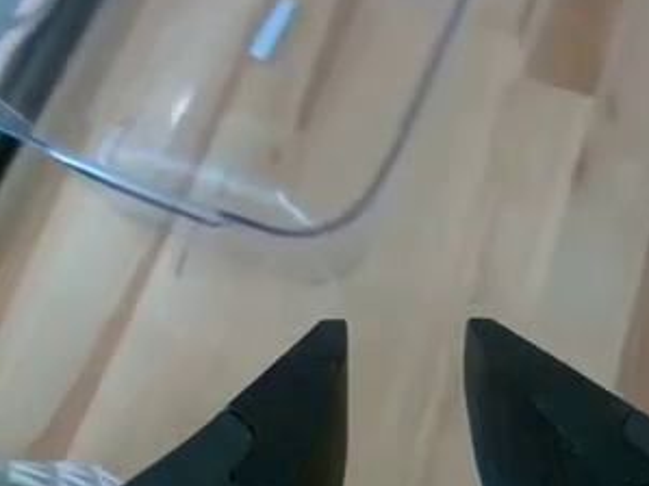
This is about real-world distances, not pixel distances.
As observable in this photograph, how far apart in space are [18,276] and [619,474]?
13.48 inches

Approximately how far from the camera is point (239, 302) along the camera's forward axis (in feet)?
1.120

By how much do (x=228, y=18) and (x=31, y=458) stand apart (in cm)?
24.7

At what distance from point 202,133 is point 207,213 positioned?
0.045 meters

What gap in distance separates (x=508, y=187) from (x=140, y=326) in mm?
193

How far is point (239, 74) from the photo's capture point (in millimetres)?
381

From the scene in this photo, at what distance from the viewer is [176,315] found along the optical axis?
0.342 m

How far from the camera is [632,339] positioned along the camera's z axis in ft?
1.055

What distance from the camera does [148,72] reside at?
38.5 centimetres

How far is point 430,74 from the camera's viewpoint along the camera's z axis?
1.224ft

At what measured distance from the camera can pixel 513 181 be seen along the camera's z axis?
0.350 meters

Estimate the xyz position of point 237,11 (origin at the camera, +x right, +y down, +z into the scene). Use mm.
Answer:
(-48, -130, 393)

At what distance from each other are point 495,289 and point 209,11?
0.720 ft

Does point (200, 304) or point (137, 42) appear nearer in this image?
point (200, 304)

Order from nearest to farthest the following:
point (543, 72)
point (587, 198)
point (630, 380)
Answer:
point (630, 380) → point (587, 198) → point (543, 72)

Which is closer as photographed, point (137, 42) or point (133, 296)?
point (133, 296)

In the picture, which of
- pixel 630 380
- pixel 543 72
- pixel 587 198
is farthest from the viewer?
pixel 543 72

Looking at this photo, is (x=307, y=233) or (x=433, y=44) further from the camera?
(x=433, y=44)

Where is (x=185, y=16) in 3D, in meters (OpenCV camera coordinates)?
(-0.077, -0.127, 0.394)

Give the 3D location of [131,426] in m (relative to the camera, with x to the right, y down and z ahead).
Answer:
(-0.088, 0.084, 0.327)

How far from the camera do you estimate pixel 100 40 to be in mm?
393

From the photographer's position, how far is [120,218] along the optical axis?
1.180 ft

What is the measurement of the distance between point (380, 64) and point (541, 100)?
8.7cm
